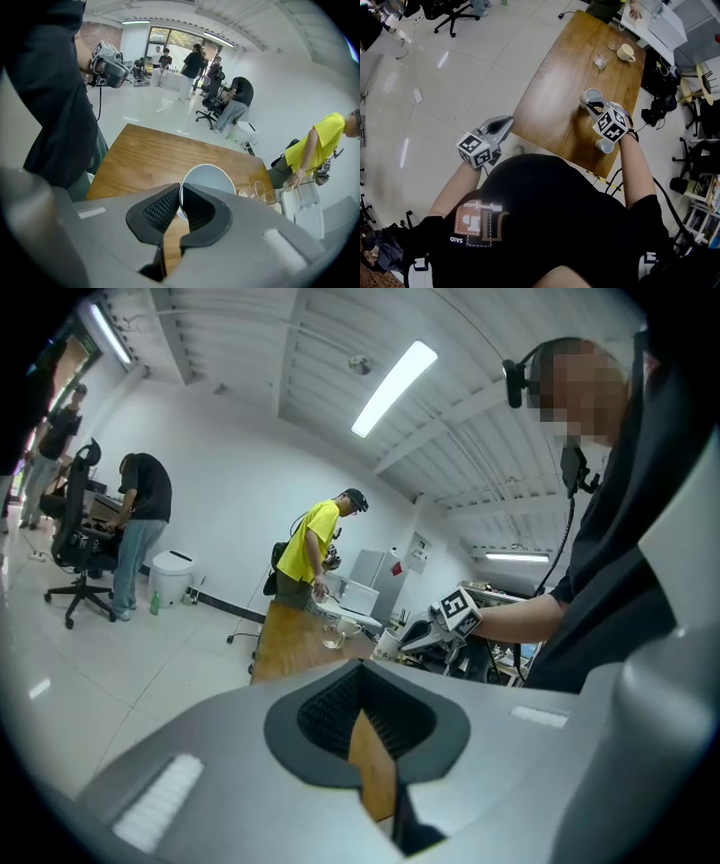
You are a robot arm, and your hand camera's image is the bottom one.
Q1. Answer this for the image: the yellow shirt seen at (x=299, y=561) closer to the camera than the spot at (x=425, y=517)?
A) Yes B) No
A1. A

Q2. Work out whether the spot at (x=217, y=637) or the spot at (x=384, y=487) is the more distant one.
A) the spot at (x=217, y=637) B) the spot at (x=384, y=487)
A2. B

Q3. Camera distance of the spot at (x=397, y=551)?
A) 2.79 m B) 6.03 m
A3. A

